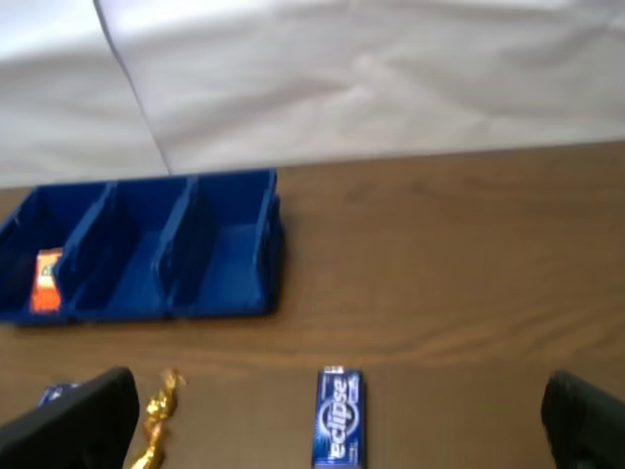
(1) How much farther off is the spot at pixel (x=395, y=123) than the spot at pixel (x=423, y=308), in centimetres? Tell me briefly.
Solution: 17.1 centimetres farther.
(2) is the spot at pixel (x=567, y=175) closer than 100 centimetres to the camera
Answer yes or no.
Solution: Yes
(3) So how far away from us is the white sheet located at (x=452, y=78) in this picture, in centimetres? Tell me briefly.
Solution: 55.1 centimetres.
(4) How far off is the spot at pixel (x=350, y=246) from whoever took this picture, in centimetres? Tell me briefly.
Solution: The spot at pixel (x=350, y=246) sits about 50.9 centimetres away.
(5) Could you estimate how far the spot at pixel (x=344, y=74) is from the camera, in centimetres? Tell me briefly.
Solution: Roughly 55.5 centimetres from the viewpoint.
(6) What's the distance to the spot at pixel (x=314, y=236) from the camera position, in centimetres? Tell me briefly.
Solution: Roughly 53.1 centimetres.
